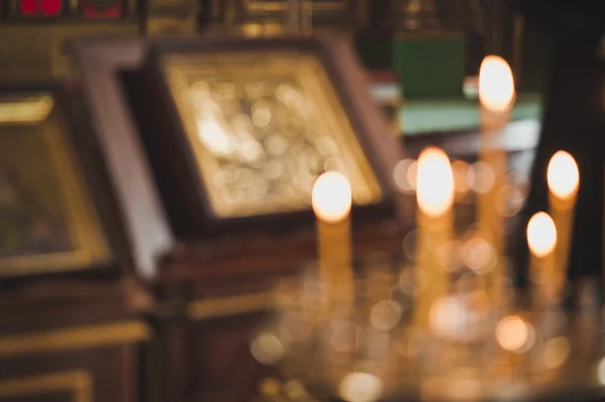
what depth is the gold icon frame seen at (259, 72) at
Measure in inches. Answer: 100.9 inches
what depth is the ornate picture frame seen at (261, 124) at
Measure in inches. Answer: 99.1 inches
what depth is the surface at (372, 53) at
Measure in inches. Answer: 133.5 inches
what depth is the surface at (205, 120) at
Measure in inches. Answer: 96.8 inches
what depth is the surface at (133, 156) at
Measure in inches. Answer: 93.7 inches
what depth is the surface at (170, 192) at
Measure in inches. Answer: 95.0 inches
